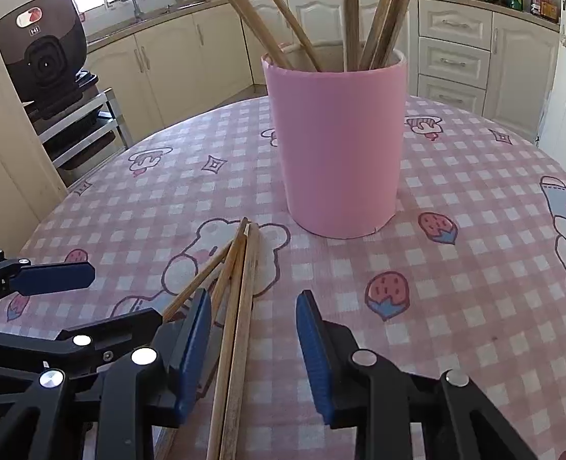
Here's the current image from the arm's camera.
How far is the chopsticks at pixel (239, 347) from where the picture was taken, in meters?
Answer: 0.15 m.
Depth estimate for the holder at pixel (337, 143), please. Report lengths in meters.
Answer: 0.15 m.
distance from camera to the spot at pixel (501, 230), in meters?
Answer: 0.19 m.
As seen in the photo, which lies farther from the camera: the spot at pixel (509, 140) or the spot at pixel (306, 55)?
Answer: The spot at pixel (509, 140).
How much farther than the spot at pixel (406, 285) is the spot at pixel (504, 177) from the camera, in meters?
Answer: 0.05 m.
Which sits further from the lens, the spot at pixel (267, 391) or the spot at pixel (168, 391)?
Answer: The spot at pixel (267, 391).
